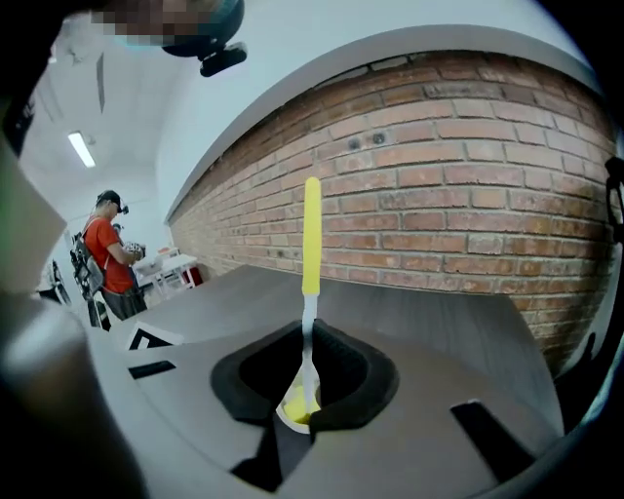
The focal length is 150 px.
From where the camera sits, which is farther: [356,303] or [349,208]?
[349,208]

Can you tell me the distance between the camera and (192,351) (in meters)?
0.261

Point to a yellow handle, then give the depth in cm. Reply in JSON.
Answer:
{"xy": [312, 233], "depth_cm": 10.6}

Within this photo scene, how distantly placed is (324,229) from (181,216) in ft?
7.125

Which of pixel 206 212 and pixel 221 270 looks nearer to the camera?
pixel 206 212

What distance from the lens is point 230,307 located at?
447 millimetres

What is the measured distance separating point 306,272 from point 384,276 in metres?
0.403

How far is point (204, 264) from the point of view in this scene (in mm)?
1472

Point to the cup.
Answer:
(290, 412)

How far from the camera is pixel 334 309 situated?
0.381 meters

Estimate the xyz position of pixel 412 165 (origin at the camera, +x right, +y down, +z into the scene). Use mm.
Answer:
(259, -207, 304)

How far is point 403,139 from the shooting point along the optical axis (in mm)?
295

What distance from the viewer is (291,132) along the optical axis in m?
0.456

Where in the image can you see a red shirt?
(110,256)

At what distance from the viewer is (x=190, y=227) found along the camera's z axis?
144.7 centimetres

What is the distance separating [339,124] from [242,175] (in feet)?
1.747

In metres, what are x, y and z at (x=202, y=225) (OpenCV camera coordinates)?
(-1.018, -0.190, 1.178)

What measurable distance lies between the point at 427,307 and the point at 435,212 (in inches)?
9.61

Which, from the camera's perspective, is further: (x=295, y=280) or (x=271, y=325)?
(x=295, y=280)

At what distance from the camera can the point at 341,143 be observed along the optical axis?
0.384m
